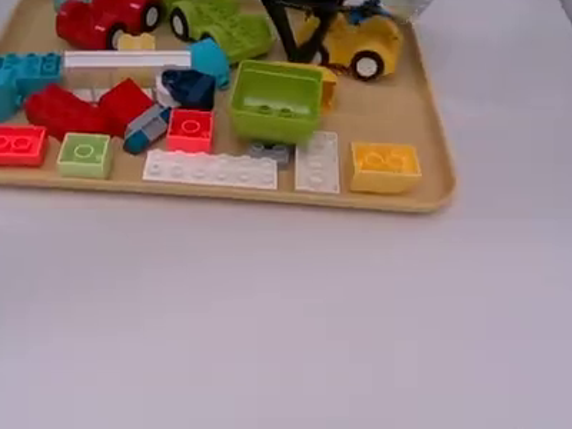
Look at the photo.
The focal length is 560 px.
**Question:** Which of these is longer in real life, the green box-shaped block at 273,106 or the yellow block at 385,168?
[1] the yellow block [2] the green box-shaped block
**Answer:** 2

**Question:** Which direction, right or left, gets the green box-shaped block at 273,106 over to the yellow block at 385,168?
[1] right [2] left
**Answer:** 1

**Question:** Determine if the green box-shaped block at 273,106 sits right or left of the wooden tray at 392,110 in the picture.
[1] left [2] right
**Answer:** 1

